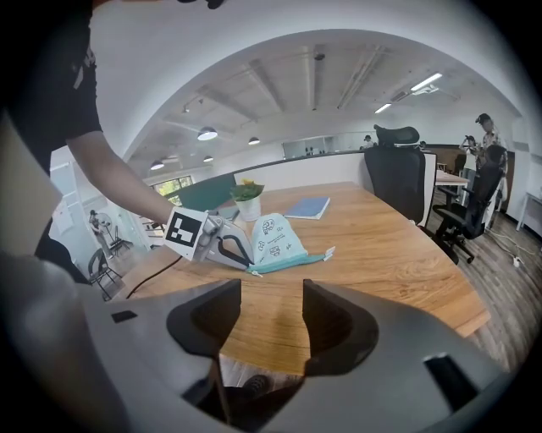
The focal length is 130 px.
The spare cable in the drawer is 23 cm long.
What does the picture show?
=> A fisheye view past dark gripper jaws of a wooden table in an office, where a person's arm reaches in near a light blue pouch, a potted plant and a blue notebook.
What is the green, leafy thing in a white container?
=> A potted plant
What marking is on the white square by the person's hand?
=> A black-and-white square marker pattern
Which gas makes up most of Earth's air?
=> Nitrogen
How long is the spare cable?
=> 23 cm
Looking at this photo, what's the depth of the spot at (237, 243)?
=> I'd say 0.9 feet.
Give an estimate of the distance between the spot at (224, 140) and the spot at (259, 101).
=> Close to 8.0 feet.
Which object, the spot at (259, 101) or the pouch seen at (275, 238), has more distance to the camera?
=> My answer is the spot at (259, 101).
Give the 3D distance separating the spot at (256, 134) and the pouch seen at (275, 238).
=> Straight line: 19.9 feet.
